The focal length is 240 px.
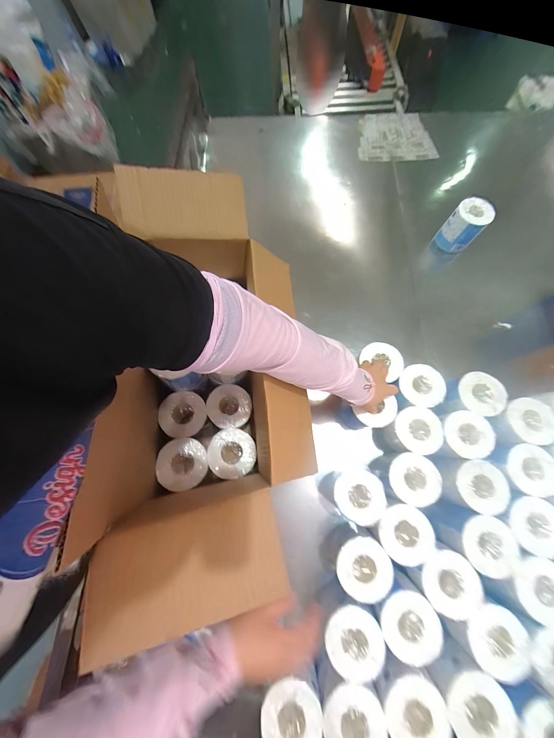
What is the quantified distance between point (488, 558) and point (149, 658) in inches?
21.76

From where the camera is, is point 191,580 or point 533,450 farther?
point 533,450

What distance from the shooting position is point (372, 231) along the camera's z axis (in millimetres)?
840

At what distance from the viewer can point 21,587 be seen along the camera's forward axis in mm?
148

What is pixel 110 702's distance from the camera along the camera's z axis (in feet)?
0.843

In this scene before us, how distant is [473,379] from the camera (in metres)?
0.541

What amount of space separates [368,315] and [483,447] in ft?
1.394

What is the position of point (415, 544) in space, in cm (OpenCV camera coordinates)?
(25.7, 32.7, 45.1)

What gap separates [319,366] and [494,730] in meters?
0.619

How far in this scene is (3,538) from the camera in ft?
0.471

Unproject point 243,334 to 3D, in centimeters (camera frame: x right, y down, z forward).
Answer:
(-3.3, -3.4, 24.1)

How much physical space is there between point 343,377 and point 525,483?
1.518ft

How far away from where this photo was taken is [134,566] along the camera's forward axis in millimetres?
248

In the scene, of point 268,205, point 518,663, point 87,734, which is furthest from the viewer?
point 268,205

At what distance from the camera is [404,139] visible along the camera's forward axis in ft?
3.217

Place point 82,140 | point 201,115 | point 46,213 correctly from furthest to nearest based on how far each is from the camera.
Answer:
point 82,140
point 201,115
point 46,213

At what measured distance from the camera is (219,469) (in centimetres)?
48.9

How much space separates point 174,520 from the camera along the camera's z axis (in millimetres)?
271

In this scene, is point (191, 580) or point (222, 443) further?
point (222, 443)

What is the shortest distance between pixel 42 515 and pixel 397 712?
2.025 ft

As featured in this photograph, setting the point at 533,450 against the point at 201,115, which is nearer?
the point at 533,450

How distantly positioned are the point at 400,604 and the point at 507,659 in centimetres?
17.9

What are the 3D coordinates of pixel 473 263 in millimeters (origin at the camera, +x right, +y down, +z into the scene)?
(660, -356, 815)
